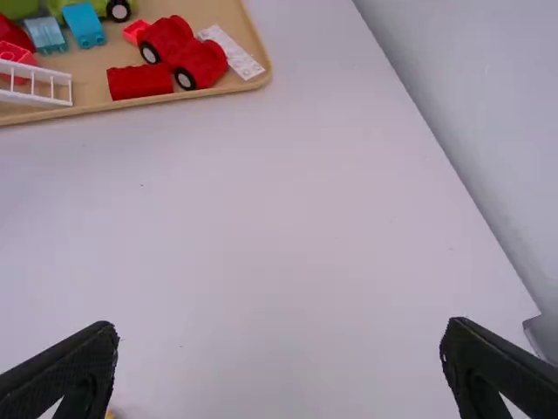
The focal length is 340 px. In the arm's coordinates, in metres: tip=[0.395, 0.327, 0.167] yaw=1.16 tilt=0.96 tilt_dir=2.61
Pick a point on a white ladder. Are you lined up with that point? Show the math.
White ladder: pixel (16, 67)
Going straight down, the gripper lands at: (241, 378)
Offset right in the image ≈ -0.234 m
Offset up in the image ≈ 0.268 m
Image right, in the arm's axes = (cos(yaw), sin(yaw)) = (cos(1.16), sin(1.16)) = (0.399, 0.917)
Image up, in the arm's axes = (-sin(yaw), cos(yaw)) = (-0.917, 0.399)
Move = offset right × image right + offset up × image up = -0.234 × (0.399, 0.917) + 0.268 × (-0.917, 0.399) = (-0.339, -0.108) m
New position = tip + move = (0.395, 0.327) + (-0.339, -0.108) = (0.056, 0.219) m
Distance to move = √((-0.339)² + (-0.108)²) = 0.356 m
Lined up (within 0.02 m)? 0.356 ≥ 0.02, so no
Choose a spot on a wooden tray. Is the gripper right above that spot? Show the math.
Wooden tray: pixel (88, 65)
Going straight down, the gripper lands at: (241, 378)
Offset right in the image ≈ -0.190 m
Offset up in the image ≈ 0.318 m
Image right, in the arm's axes = (cos(yaw), sin(yaw)) = (cos(1.16), sin(1.16)) = (0.399, 0.917)
Image up, in the arm's axes = (-sin(yaw), cos(yaw)) = (-0.917, 0.399)
Move = offset right × image right + offset up × image up = -0.190 × (0.399, 0.917) + 0.318 × (-0.917, 0.399) = (-0.367, -0.047) m
New position = tip + move = (0.395, 0.327) + (-0.367, -0.047) = (0.028, 0.280) m
Distance to move = √((-0.367)² + (-0.047)²) = 0.370 m
Lined up (within 0.02 m)? 0.370 ≥ 0.02, so no
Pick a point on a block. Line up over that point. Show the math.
Block: pixel (80, 17)
Going straight down, the gripper lands at: (241, 378)
Offset right in the image ≈ -0.200 m
Offset up in the image ≈ 0.360 m
Image right, in the arm's axes = (cos(yaw), sin(yaw)) = (cos(1.16), sin(1.16)) = (0.399, 0.917)
Image up, in the arm's axes = (-sin(yaw), cos(yaw)) = (-0.917, 0.399)
Move = offset right × image right + offset up × image up = -0.200 × (0.399, 0.917) + 0.360 × (-0.917, 0.399) = (-0.410, -0.040) m
New position = tip + move = (0.395, 0.327) + (-0.410, -0.040) = (-0.015, 0.287) m
Distance to move = √((-0.410)² + (-0.040)²) = 0.412 m
Lined up before the move (within 0.02 m)? 0.412 ≥ 0.02, so no
